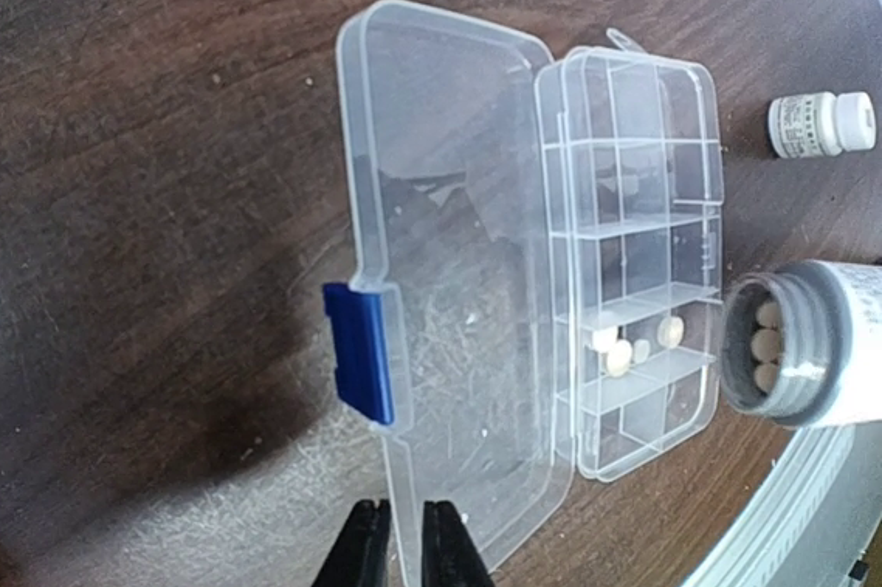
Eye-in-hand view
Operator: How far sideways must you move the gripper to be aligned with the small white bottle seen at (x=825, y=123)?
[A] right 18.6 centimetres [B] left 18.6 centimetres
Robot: [A]
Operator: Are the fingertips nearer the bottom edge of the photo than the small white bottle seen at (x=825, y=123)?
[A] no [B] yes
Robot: [B]
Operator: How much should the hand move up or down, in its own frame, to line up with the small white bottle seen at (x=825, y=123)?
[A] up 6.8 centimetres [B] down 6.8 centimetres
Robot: [A]
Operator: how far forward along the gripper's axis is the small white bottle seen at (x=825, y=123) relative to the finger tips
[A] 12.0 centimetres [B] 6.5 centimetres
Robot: [A]
